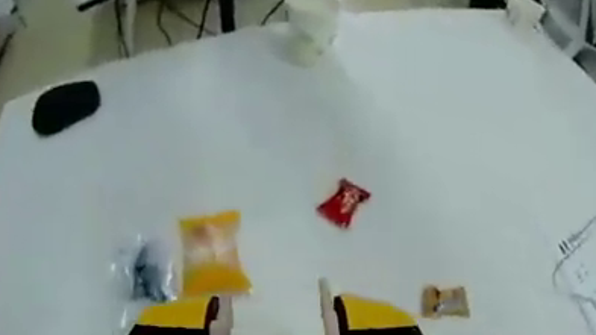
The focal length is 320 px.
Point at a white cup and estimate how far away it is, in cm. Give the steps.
Pixel: (313, 8)
Opposite edges: (288, 28), (337, 28)
Span in pixels = 337 - 288 = 49 px
Physical span ≈ 6.0 cm
Distance from the camera = focal length · physical span / span in pixels = 320 · 6.0 / 49 = 39.2 cm
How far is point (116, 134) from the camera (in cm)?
32.8
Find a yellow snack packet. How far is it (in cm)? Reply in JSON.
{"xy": [208, 238], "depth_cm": 23.4}
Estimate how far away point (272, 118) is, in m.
0.349
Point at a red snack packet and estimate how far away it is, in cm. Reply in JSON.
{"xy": [340, 205], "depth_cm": 27.0}
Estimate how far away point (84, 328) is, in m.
0.194
